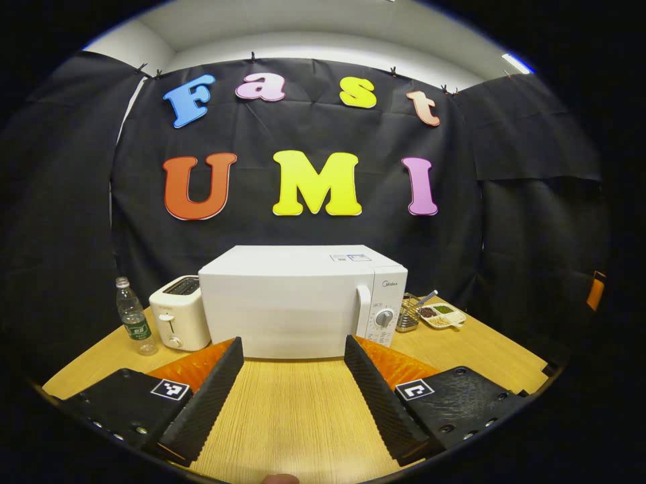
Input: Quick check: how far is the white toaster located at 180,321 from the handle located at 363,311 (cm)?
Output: 37.6 centimetres
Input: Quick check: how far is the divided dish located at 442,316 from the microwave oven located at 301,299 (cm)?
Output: 49.4 centimetres
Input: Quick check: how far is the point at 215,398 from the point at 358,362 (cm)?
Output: 9.0 centimetres
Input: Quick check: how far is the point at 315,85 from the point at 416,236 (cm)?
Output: 90.2 centimetres
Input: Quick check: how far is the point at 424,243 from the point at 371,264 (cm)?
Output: 59.1 centimetres
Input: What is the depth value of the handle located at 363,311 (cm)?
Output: 37.6 centimetres
